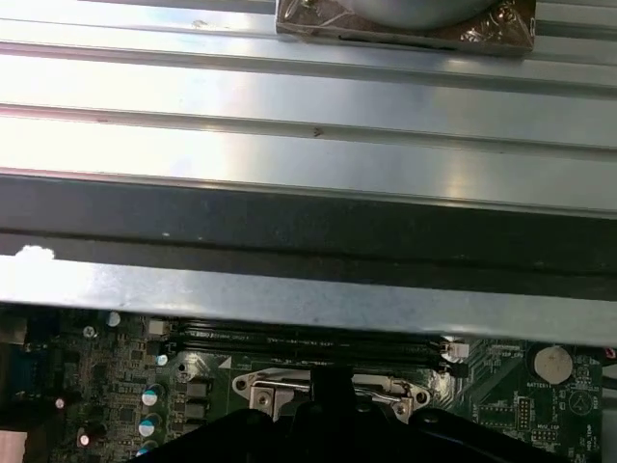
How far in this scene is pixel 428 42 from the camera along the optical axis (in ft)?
0.77

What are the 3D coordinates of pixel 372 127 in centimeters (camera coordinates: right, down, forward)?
(4.1, -6.7, 23.6)

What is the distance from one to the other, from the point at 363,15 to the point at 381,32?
0.56 inches

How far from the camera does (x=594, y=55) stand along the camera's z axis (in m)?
0.24

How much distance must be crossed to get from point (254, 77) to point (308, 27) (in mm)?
44

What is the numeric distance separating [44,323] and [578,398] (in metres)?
0.28

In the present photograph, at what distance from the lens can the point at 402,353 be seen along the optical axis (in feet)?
0.65

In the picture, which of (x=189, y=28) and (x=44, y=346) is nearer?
(x=44, y=346)

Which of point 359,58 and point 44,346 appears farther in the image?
point 359,58

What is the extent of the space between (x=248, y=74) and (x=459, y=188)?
0.482 feet

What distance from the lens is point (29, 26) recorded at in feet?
0.78

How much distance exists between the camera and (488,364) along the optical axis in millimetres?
200

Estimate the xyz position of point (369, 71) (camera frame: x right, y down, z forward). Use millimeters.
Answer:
(40, -103, 240)

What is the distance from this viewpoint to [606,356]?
7.64 inches

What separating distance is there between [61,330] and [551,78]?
32.3 cm

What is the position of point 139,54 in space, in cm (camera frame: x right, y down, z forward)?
(-10.5, -11.4, 23.7)

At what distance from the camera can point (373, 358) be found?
198mm

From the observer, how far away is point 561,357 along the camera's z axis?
19.5 centimetres

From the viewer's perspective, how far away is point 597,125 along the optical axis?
0.24 metres

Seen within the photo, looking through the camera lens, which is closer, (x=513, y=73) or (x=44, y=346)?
(x=44, y=346)

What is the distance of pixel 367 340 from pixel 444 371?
41 mm
